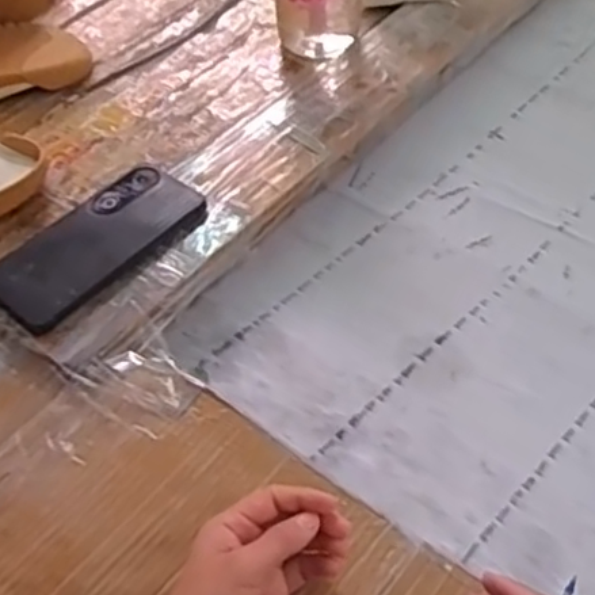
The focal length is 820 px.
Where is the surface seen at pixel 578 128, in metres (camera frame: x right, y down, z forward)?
(0.278, -0.168, 0.788)

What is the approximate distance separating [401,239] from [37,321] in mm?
307

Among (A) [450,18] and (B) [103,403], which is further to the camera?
(A) [450,18]

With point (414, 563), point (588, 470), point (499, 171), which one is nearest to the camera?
point (414, 563)

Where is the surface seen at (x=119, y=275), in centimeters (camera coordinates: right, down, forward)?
(-13.2, -1.6, 63.3)

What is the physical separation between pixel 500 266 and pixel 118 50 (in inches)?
17.34

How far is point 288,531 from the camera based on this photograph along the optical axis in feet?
1.51

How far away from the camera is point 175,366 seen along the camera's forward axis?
0.60 m

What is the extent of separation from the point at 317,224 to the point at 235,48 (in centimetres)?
22.4

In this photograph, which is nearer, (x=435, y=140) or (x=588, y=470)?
(x=588, y=470)

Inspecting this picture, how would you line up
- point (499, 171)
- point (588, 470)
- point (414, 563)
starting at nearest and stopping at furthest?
point (414, 563) < point (588, 470) < point (499, 171)

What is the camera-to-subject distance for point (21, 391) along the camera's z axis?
58.8 centimetres

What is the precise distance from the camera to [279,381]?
0.63m

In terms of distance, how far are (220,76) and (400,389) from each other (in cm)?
37.3

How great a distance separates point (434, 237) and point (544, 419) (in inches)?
7.96

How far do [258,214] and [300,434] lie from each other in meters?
0.19

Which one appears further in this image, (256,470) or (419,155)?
(419,155)

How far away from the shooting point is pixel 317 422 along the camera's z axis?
0.60m

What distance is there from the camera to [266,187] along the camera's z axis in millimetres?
687

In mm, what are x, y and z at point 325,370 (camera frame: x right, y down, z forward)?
(23, 56, 633)

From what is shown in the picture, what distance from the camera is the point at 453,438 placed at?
582mm

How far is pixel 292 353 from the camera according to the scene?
2.128ft

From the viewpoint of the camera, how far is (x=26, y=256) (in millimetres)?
647
